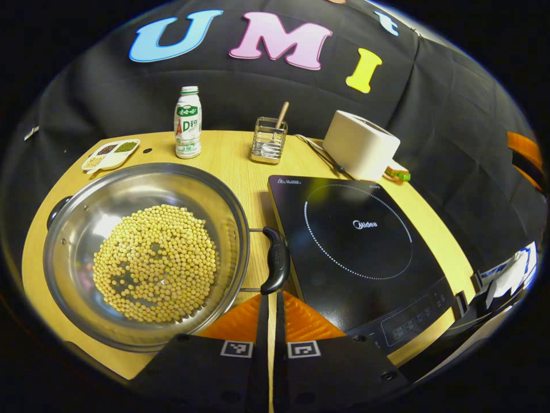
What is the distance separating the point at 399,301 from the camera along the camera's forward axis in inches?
6.30

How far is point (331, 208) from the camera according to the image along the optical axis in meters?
0.27

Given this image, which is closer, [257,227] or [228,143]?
[257,227]

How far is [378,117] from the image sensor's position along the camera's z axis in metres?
0.77

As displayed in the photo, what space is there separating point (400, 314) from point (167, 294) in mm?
278

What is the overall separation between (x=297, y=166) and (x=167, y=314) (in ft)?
1.44

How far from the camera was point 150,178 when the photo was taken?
23.6 centimetres

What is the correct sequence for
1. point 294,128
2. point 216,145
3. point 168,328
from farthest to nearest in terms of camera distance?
point 294,128 > point 216,145 > point 168,328

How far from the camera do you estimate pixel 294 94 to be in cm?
60.4

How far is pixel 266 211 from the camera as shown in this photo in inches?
12.38

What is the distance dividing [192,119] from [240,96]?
333 mm

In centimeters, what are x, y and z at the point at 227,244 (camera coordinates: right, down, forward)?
(-5.7, 5.2, 20.9)

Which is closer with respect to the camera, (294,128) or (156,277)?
(156,277)

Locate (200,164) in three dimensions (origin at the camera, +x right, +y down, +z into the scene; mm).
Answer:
(-172, -110, 389)

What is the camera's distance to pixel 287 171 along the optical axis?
0.43 m

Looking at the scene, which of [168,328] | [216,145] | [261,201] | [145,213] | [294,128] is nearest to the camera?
[168,328]

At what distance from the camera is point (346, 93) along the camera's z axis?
0.64m

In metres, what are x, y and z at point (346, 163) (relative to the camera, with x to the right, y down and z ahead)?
(0.194, -0.132, 0.461)

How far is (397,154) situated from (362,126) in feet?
1.95

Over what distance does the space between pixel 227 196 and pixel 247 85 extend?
22.74 inches

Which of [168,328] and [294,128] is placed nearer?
[168,328]

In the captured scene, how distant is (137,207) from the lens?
0.747 feet

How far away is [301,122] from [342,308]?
0.77m
